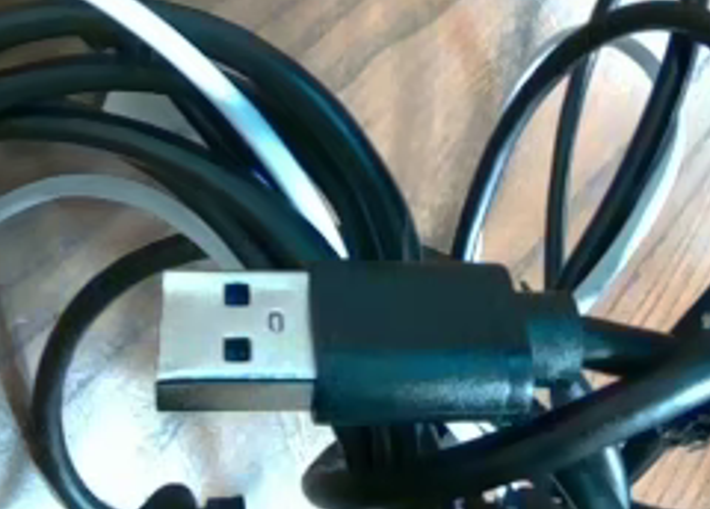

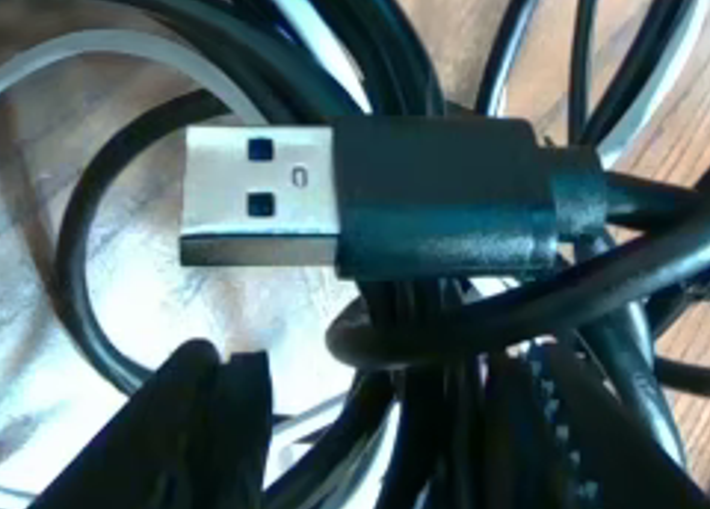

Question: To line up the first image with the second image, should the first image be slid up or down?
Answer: up

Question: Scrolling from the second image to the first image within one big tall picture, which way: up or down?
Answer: up

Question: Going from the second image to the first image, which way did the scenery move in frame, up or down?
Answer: down

